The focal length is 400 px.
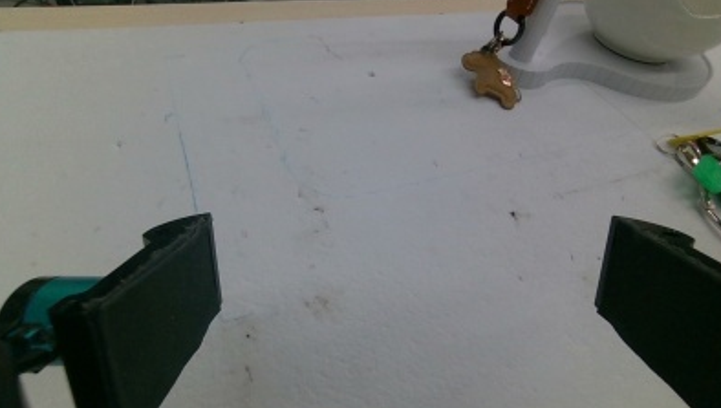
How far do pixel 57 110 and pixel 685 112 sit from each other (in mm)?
480

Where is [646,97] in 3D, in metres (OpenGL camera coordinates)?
(0.256, 0.095, -0.348)

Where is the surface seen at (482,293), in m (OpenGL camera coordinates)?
(0.061, -0.045, -0.196)

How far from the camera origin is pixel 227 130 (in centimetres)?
24.8

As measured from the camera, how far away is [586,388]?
17.2 cm

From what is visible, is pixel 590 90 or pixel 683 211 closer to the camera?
pixel 683 211

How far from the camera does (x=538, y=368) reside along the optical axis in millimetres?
175

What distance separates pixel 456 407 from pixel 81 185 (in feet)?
0.691

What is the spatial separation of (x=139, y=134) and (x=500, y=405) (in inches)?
9.35

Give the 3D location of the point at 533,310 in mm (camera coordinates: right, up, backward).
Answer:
(86, -53, -194)

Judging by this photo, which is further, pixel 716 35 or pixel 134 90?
pixel 716 35

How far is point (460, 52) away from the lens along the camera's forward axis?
0.355 meters

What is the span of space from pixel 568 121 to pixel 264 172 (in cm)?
23.6

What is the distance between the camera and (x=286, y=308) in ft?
0.586

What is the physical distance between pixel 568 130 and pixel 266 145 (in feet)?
0.735

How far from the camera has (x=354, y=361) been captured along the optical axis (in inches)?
6.58

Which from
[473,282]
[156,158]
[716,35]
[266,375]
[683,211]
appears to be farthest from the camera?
[716,35]

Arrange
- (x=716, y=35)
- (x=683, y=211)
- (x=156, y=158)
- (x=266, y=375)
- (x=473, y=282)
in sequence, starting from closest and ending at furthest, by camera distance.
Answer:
(x=266, y=375)
(x=473, y=282)
(x=156, y=158)
(x=683, y=211)
(x=716, y=35)

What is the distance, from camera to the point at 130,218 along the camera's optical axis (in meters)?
0.198

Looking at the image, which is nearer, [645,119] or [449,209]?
[449,209]

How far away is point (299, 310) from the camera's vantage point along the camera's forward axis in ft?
0.587

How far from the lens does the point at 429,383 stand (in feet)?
0.542

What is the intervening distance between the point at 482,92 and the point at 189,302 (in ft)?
0.927
